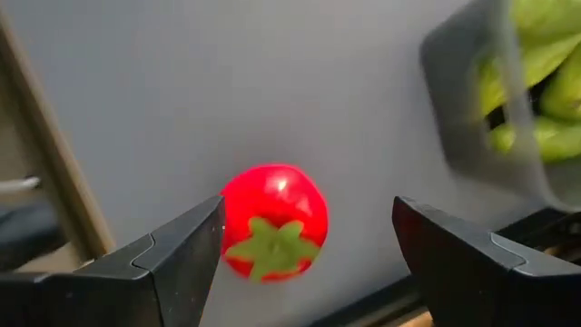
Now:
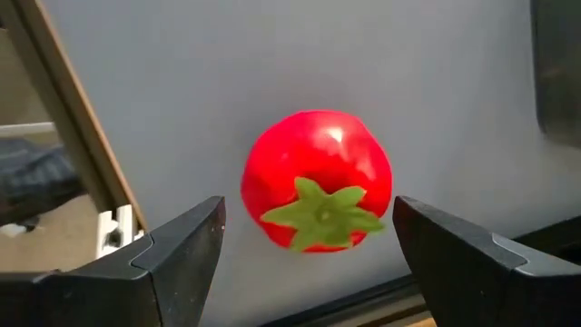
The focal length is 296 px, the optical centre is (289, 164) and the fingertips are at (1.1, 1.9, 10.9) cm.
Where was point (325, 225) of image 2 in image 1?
[277, 255]
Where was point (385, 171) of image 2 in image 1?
[320, 209]
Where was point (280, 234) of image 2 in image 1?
[242, 265]
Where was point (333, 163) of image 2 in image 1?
[279, 204]
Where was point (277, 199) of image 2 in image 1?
[237, 236]
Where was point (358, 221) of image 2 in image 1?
[302, 250]
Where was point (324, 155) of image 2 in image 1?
[272, 199]
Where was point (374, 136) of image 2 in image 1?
[312, 183]
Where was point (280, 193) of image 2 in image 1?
[240, 231]
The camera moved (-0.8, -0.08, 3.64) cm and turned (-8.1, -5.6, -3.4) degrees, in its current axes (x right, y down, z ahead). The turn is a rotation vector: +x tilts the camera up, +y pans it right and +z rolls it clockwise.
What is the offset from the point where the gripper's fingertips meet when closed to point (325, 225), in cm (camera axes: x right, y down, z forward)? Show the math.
Same point in image 1: (277, 255)
Lens distortion: small
With the camera's turn undone = (277, 255) rotated by (8.1, 5.6, 3.4) degrees = (302, 211)
Shift in x = 302 - 325 = -23 px
Pixels from centre = 302 - 289 = 13 px
Depth = (focal length * move right - pixels from centre * move ahead) / shift = (296 * (-0.8) - 13 * 3.64) / (-23) = (-236.8 - 47.32) / (-23) = -284.12 / (-23) = 12.4 cm
Right of the camera = (x - centre x) * depth / focal length = (325 - 289) * 12.4 / 296 = 1.5 cm
Down from the camera = (y - centre y) * depth / focal length = (225 - 164) * 12.4 / 296 = 2.6 cm
Offset = (right, down, depth) - fingertips = (1.5, 2.6, 12.4) - (1.1, 1.9, 10.9) = (0.4, 0.7, 1.5) cm
If I closed now, would that point be between the fingertips? maybe
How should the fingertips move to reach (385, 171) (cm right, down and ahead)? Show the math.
Same point in image 1: (320, 209)
Lens distortion: small
With the camera's turn undone = (320, 209) rotated by (8.1, 5.6, 3.4) degrees = (348, 170)
Shift in x = 348 - 385 = -37 px
Pixels from centre = 348 - 289 = 59 px
Depth = (focal length * move right - pixels from centre * move ahead) / shift = (296 * (-0.8) - 59 * 3.64) / (-37) = (-236.8 - 214.76) / (-37) = -451.56 / (-37) = 12.2 cm
Right of the camera = (x - centre x) * depth / focal length = (385 - 289) * 12.2 / 296 = 4.0 cm
Down from the camera = (y - centre y) * depth / focal length = (171 - 164) * 12.2 / 296 = 0.3 cm
Offset = (right, down, depth) - fingertips = (4.0, 0.3, 12.2) - (1.1, 1.9, 10.9) = (2.9, -1.6, 1.3) cm
If I closed now, would that point be between the fingertips? no
